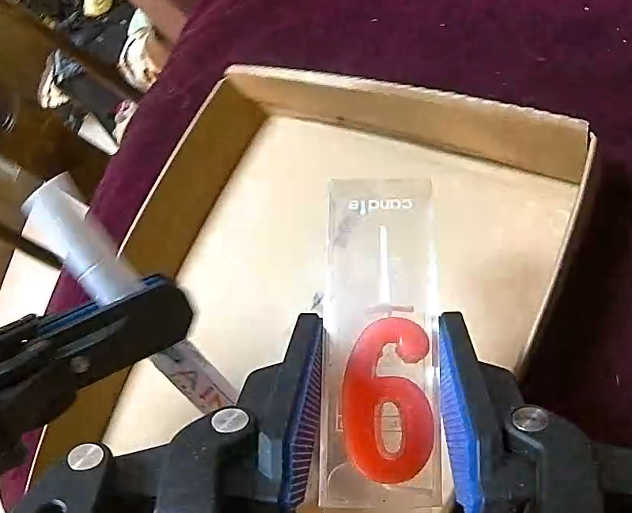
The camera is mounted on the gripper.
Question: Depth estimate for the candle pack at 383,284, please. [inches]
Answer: 4.7

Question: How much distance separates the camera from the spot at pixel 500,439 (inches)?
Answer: 3.0

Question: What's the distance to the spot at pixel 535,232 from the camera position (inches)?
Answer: 6.2

